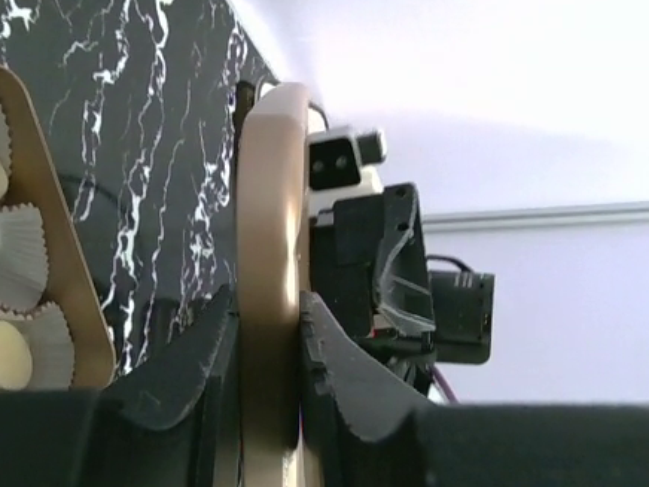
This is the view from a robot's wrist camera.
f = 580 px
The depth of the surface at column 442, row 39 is 0.699m.
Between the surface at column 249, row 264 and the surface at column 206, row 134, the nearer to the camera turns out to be the surface at column 249, row 264.
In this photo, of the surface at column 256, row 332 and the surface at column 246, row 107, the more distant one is the surface at column 246, row 107.
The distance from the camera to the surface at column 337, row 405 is 0.076m.
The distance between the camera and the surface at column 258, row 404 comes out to 0.120m.
